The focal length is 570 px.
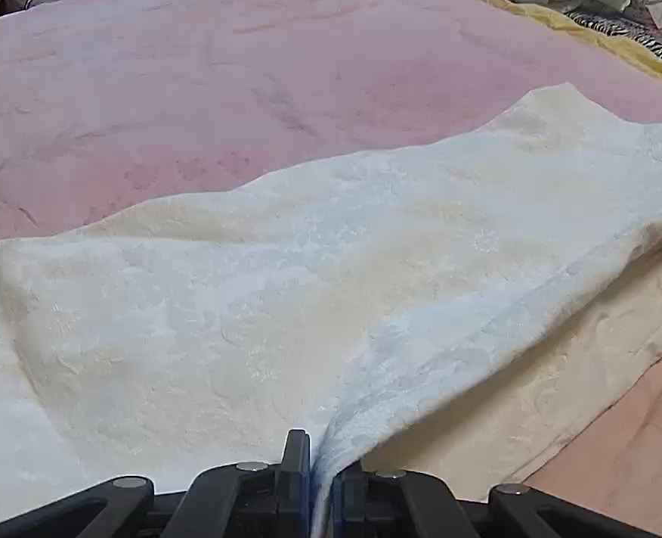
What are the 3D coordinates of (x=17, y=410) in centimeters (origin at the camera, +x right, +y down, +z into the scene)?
(-10.6, 4.6, 16.4)

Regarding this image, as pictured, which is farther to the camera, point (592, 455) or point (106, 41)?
point (106, 41)

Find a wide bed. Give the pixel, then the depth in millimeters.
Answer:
[149, 107], 358 millimeters

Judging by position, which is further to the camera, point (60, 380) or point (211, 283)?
point (211, 283)

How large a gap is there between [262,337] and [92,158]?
0.629 ft

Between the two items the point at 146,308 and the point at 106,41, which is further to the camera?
the point at 106,41

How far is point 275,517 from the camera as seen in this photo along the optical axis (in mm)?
95

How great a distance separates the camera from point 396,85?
0.406 m

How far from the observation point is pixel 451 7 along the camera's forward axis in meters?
0.613

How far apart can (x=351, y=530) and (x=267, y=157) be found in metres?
0.248

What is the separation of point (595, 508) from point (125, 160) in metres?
0.288

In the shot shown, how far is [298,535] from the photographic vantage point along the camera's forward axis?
0.098 metres

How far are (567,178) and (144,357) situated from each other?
22.5 centimetres

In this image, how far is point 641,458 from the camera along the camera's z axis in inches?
6.91

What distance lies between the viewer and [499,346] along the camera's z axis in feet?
0.569

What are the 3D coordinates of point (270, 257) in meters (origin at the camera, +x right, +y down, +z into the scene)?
(-0.023, -0.004, 0.217)

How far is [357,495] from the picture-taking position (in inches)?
4.02

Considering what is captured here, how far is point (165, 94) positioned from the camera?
37.4 cm
